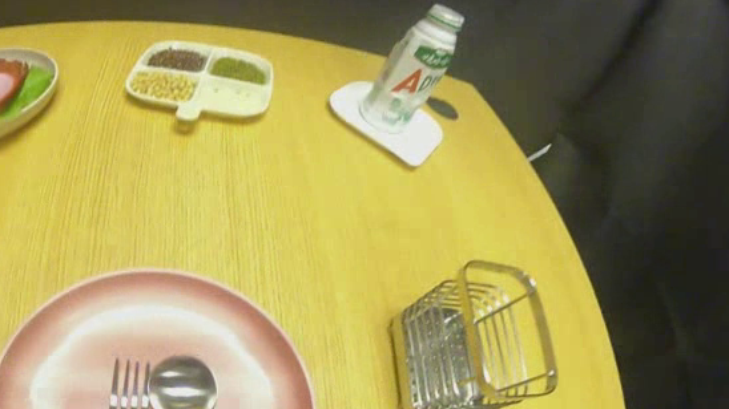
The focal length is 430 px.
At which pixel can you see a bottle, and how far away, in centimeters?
(413,69), 45.3 centimeters

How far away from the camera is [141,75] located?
39.8 cm

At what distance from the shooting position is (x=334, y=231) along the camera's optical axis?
370 mm

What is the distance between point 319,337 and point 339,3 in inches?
22.72

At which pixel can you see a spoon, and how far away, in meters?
(184, 393), 0.206 meters

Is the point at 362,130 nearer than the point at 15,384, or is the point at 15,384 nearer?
the point at 15,384

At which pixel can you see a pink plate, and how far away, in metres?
[59,356], 0.181 metres

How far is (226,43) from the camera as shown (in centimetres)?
55.7

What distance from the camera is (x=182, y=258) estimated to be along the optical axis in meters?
0.283

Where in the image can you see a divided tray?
(201,79)

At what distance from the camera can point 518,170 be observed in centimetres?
63.2

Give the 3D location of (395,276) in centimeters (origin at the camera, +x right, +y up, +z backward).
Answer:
(2.8, -7.0, -36.6)

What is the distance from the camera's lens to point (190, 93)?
40.6 cm

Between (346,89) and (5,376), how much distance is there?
520mm

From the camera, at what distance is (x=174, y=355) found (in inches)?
8.71

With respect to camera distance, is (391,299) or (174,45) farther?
(174,45)

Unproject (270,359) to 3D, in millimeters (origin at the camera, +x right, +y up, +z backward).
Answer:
(-56, -110, -245)

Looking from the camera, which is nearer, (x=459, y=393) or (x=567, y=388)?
(x=459, y=393)

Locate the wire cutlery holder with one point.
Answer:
(475,343)

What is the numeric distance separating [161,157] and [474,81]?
656mm

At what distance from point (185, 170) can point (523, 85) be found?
68.9 cm

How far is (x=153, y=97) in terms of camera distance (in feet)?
1.238
